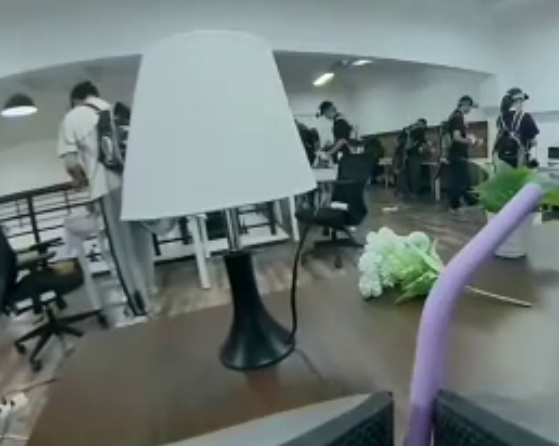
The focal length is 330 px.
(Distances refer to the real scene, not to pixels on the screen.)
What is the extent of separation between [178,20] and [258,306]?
142.20 inches

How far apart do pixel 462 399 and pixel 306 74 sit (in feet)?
16.44

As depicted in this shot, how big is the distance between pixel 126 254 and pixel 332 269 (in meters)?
1.55

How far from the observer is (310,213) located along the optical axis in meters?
3.09

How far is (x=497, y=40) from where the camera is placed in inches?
151.83

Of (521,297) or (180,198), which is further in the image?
(521,297)

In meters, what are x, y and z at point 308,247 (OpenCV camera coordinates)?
(0.288, 0.253, 3.386)

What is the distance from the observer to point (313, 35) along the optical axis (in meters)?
3.44

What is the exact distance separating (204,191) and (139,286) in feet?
7.08

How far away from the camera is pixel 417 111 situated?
4830 millimetres

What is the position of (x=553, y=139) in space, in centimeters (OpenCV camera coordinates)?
(367.0, -125.6, 339.0)

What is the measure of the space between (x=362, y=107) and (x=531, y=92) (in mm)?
2570

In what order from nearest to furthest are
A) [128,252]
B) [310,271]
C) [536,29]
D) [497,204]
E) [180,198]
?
[180,198] → [497,204] → [128,252] → [310,271] → [536,29]

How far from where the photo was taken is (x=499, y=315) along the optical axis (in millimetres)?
370

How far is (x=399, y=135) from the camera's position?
4847mm

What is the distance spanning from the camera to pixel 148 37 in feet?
10.37

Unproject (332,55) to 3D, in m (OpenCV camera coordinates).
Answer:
(0.506, -1.934, 3.571)

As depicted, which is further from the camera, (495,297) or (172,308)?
(172,308)

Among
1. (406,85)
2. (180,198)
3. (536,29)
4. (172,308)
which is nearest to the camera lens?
(180,198)

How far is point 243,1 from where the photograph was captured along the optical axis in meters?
3.24

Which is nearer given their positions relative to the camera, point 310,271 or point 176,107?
point 176,107

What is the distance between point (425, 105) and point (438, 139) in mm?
617

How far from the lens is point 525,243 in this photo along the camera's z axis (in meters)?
0.55
